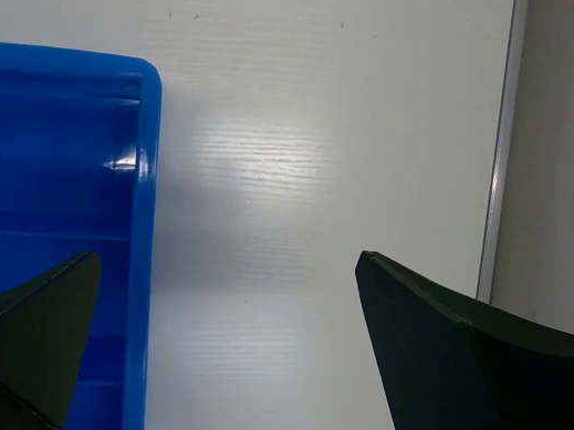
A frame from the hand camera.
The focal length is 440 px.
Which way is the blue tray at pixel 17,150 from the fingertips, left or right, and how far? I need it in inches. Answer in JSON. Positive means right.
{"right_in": -5.3}
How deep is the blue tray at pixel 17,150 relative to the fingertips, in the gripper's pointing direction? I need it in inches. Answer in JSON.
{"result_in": 4.8}
